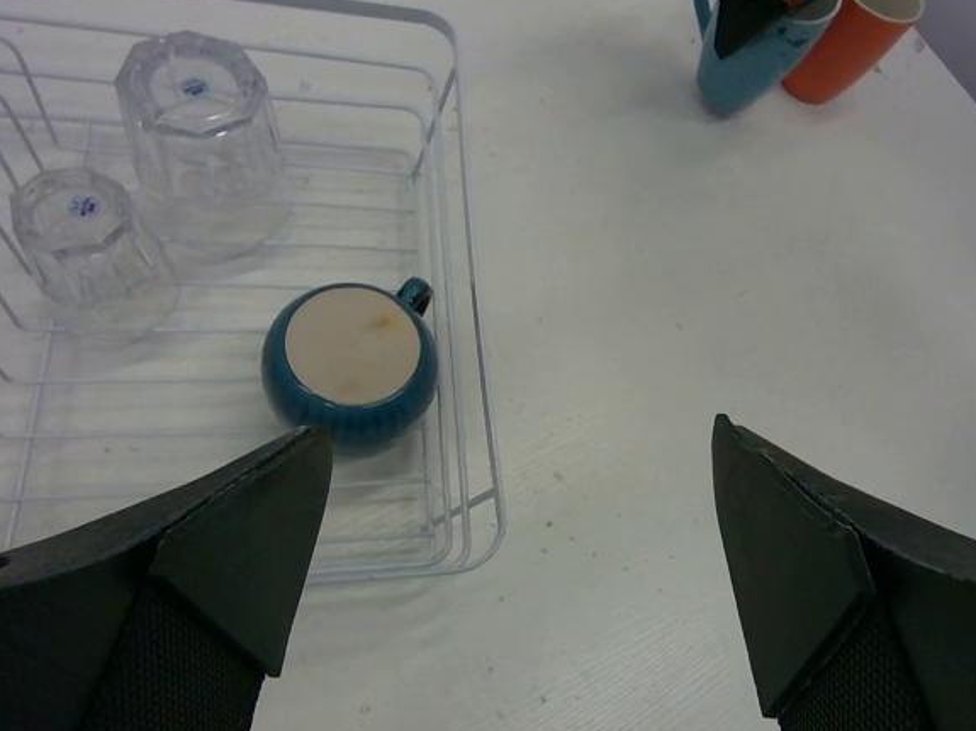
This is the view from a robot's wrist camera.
Question: width of the dark blue handled cup @ (348, 357) more than 4 cm?
Answer: Yes

Question: Given that the dish rack @ (104, 426) won't move, must the light blue mug @ (734, 82) go left or right to reach it?
Answer: Left

Question: Getting the light blue mug @ (734, 82) to the dark blue handled cup @ (348, 357) means moving it which way on screen, right or left?
Answer: Left

Question: Up or down: where is the dish rack @ (104, 426) in the image relative to the light blue mug @ (734, 82)?
Answer: Down

Question: would the dark blue handled cup @ (348, 357) travel farther from the camera or closer to it on its way to the light blue mug @ (734, 82)?
Answer: Farther

Question: If the robot picked up the light blue mug @ (734, 82) and carried it to the dish rack @ (104, 426), would that object end up farther from the camera or closer to it than where it started?
Answer: Closer

Question: Which direction on screen, down or up, brings the light blue mug @ (734, 82) to the dark blue handled cup @ (348, 357)?
Answer: Down

